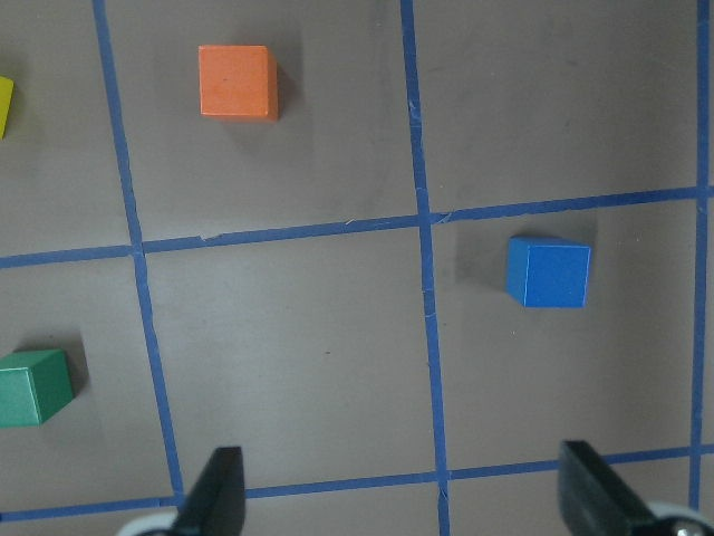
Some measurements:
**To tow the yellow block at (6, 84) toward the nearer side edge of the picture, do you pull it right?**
no

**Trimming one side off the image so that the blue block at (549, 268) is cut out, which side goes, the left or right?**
right

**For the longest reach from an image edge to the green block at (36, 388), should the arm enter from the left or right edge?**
right

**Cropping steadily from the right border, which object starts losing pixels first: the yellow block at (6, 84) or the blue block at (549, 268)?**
the blue block

